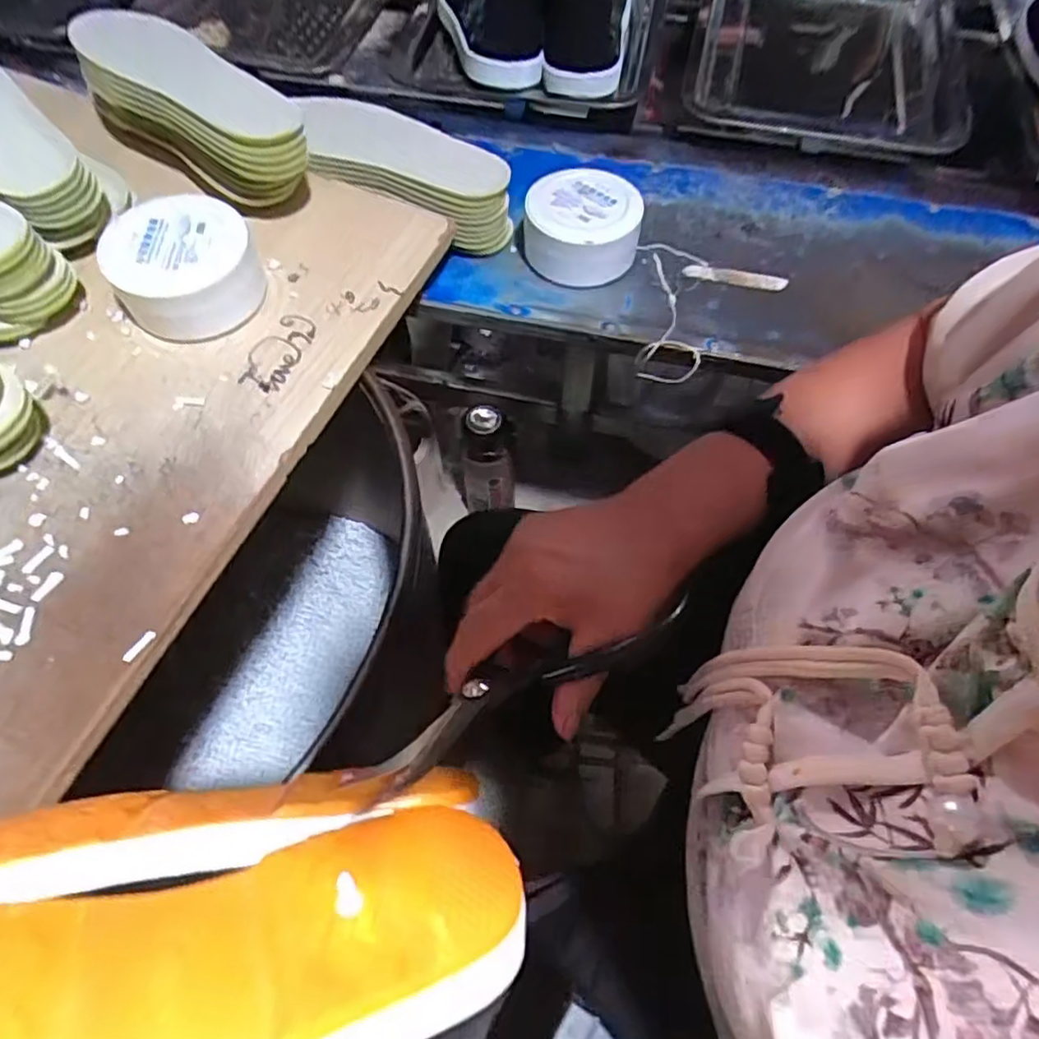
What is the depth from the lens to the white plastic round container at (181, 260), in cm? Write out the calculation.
Opposite edges: (98, 268), (263, 269)
True size across the view ≈ 12.6 cm
Size in pixels = √((263 - 98)² + (269 - 268)²) = 165 px
Focal length ≈ 640 px
Depth = focal length · true size / size in pixels = 640 · 12.6 / 165 = 48.9 cm
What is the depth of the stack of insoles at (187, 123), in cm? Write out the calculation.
Opposite edges: (68, 27), (305, 178)
True size across the view ≈ 23.6 cm
Size in pixels = √((305 - 68)² + (178 - 27)²) = 281 px
Depth = focal length · true size / size in pixels = 640 · 23.6 / 281 = 53.8 cm
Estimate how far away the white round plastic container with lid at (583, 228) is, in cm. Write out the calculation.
Opposite edges: (522, 228), (641, 228)
True size across the view ≈ 10.8 cm
Size in pixels = 641 - 522 = 119 px
Depth = focal length · true size / size in pixels = 640 · 10.8 / 119 = 58.1 cm
